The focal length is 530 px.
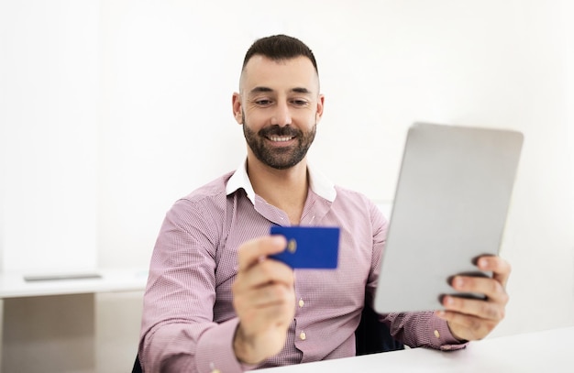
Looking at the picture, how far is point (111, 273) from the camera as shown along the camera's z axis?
251cm

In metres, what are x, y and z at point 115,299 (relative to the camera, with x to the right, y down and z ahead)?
(-0.89, 0.59, 2.74)

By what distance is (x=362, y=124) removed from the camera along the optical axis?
10.5 feet

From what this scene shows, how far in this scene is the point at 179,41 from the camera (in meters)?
2.82

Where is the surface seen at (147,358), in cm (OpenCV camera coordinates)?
(-29, 36, 110)

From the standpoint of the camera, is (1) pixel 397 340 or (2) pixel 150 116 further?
(2) pixel 150 116

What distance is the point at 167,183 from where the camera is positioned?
282 centimetres

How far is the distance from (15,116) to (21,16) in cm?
45

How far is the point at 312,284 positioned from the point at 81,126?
1553 mm

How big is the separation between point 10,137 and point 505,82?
9.25 ft

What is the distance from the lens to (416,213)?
3.09ft

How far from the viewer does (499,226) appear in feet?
3.32

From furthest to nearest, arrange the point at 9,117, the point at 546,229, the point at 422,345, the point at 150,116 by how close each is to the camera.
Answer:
the point at 546,229
the point at 150,116
the point at 9,117
the point at 422,345

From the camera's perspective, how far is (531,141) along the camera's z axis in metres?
3.31

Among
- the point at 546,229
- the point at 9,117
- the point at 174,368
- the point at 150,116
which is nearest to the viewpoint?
the point at 174,368

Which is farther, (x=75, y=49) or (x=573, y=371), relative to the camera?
(x=75, y=49)

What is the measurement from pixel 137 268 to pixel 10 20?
50.9 inches

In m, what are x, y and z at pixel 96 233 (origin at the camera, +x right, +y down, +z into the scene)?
(-0.92, 0.23, 2.55)

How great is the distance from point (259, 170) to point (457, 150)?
0.76 m

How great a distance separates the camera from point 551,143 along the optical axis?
10.9 feet

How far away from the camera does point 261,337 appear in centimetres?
88

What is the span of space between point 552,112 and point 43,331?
3.20 m

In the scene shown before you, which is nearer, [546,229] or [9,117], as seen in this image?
[9,117]
